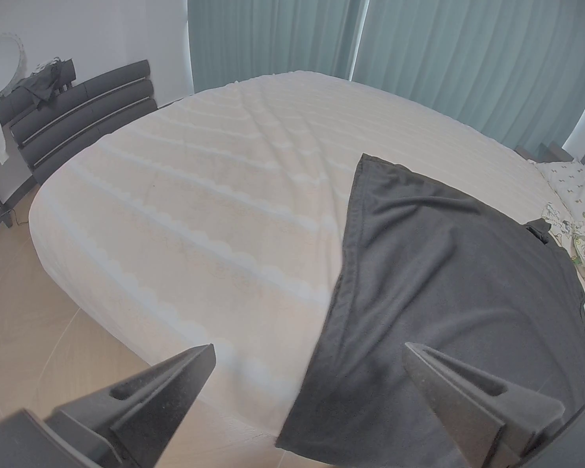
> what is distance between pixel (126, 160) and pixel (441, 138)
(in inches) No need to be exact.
approximately 33 in
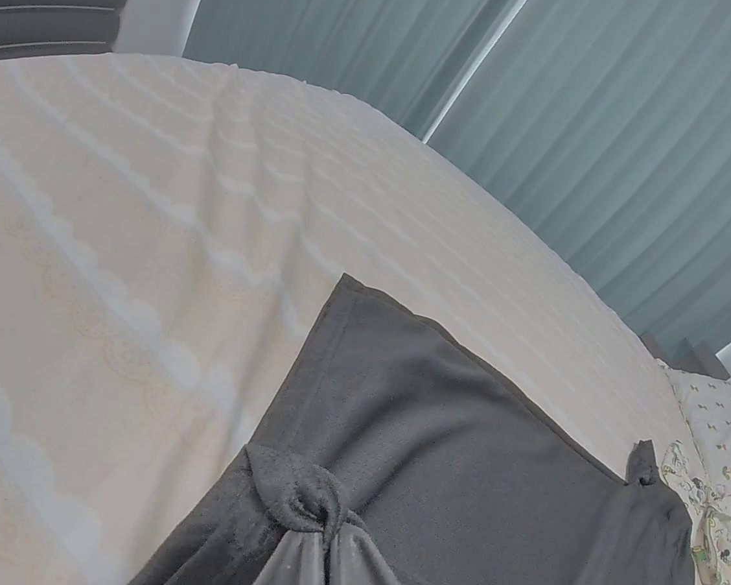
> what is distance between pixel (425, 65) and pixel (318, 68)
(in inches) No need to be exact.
approximately 20 in
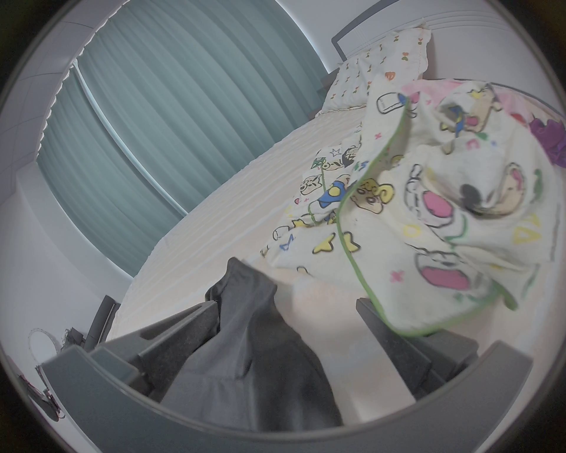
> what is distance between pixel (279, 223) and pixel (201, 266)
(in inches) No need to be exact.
approximately 8 in
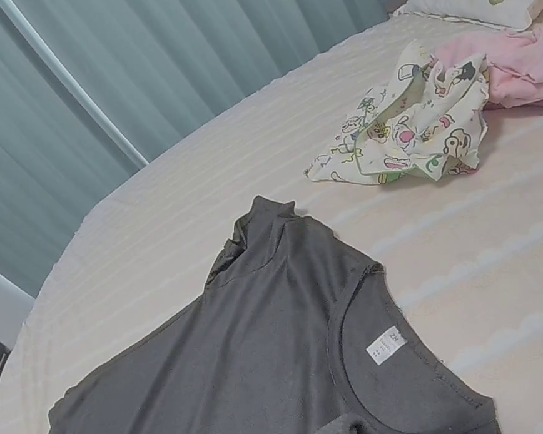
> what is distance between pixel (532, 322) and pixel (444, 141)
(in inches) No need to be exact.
approximately 8 in
